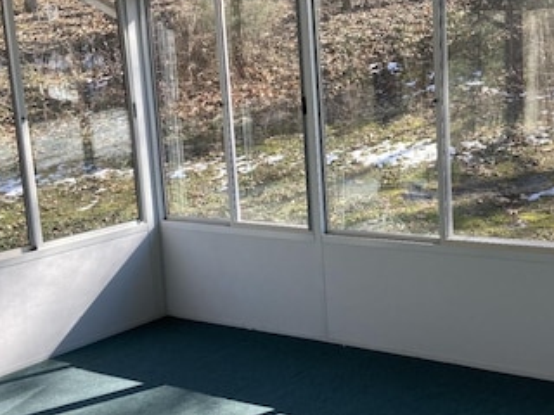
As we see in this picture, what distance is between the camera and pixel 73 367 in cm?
513

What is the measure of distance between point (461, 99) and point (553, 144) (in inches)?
21.8

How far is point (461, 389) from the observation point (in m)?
4.21

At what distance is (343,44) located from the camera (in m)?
4.88

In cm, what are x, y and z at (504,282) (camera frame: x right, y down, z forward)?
(115, 38, 432)

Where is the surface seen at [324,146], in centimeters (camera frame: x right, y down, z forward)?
(28, -36, 509)

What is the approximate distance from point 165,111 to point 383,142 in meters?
1.76

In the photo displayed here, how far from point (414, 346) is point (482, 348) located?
0.43 meters

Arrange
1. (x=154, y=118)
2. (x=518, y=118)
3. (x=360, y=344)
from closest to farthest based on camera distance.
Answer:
(x=518, y=118) < (x=360, y=344) < (x=154, y=118)

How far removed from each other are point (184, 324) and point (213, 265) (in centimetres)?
46

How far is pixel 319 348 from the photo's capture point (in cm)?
507

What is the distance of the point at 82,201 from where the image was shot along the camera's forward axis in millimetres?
5616

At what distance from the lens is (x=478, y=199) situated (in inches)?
175

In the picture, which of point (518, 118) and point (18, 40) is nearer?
point (518, 118)

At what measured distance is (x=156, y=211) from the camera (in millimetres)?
6020

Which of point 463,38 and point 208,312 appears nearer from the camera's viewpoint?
point 463,38

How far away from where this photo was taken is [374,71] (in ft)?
15.6

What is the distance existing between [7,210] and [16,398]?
3.72 ft

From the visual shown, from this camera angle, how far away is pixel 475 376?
14.3ft

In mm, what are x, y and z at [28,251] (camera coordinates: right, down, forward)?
(-1444, 261, 5281)

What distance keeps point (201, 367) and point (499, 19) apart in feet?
8.06

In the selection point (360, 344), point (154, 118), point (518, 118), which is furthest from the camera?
point (154, 118)

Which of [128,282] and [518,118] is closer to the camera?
[518,118]
